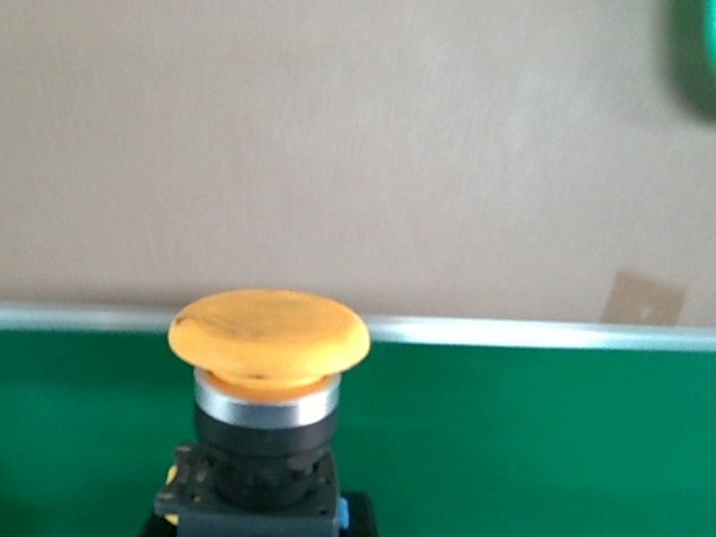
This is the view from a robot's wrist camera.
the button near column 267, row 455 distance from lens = 115 mm
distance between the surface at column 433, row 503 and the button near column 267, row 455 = 93 mm
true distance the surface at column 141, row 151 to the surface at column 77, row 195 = 30 mm
